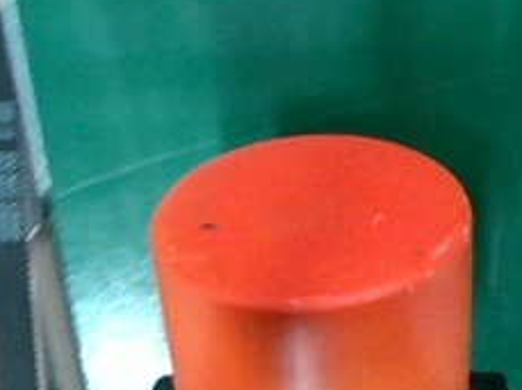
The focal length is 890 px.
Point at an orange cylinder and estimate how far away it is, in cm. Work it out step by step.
Position in the image: (313, 258)
Edge pixels: (174, 379), (468, 379)
Apparent span = 468 - 174 = 294 px
Physical span ≈ 4.1 cm
Depth = focal length × physical span / apparent span = 890 × 4.1 / 294 = 12.4 cm
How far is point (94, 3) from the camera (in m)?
0.172
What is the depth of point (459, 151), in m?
0.183
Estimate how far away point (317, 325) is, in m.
0.108
